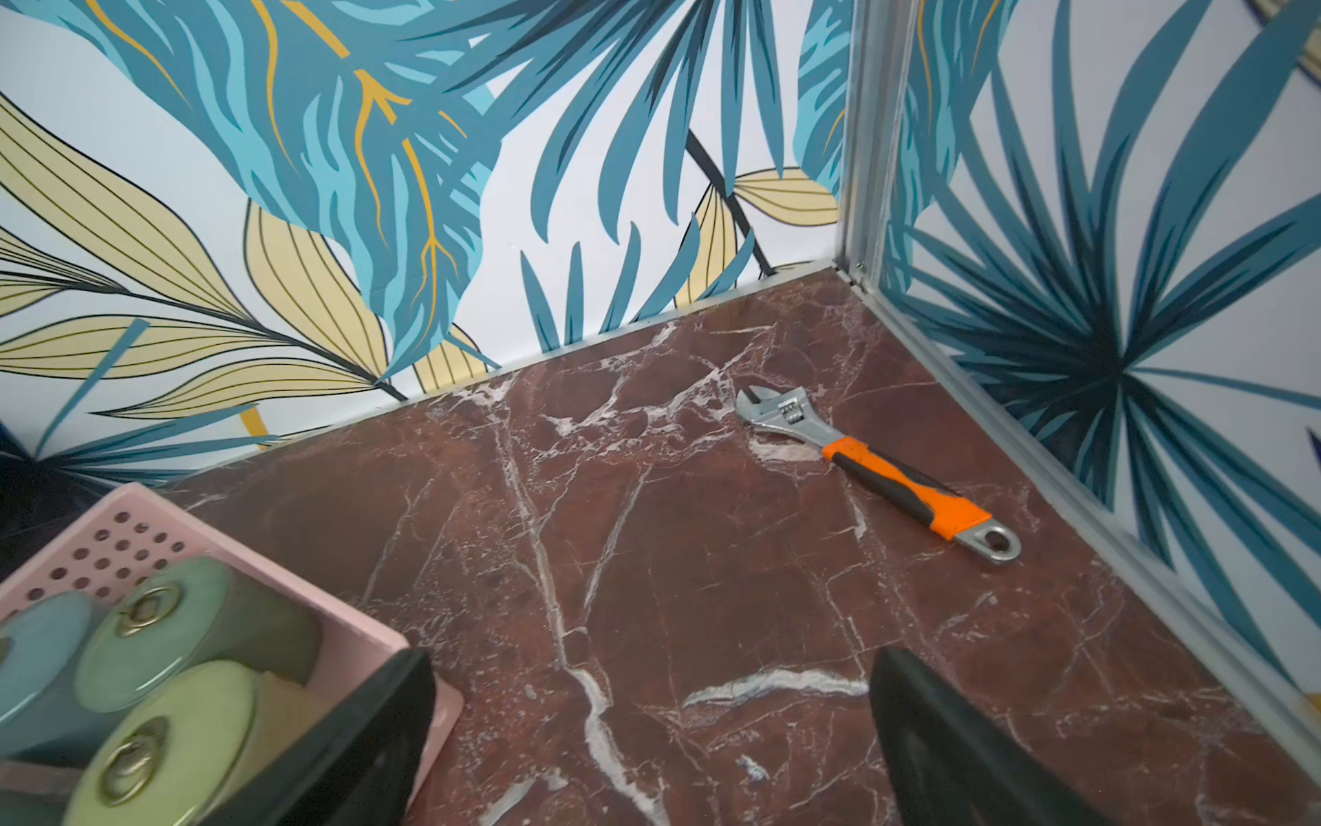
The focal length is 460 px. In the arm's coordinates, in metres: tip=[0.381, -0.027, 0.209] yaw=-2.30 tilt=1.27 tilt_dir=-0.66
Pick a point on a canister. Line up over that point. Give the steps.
Canister: at (199, 615)
Where the gripper would land: (733, 815)
Error right in the picture ≈ -0.290 m
Error up in the picture ≈ 0.077 m
Picture right, in the arm's axes = (cos(yaw), sin(yaw)) = (cos(-2.30), sin(-2.30)) = (-0.666, -0.746)
Picture up, in the arm's axes = (-sin(yaw), cos(yaw)) = (0.746, -0.666)
Move = error right × picture right + error up × picture up = -0.290 × (-0.666, -0.746) + 0.077 × (0.746, -0.666) = (0.251, 0.165) m
Target = tip + move = (0.381, -0.027) + (0.251, 0.165) = (0.632, 0.138) m
Distance to move = √(0.251² + 0.165²) = 0.300 m
Lined up to begin with (within 0.02 m)? 0.300 ≥ 0.02, so no
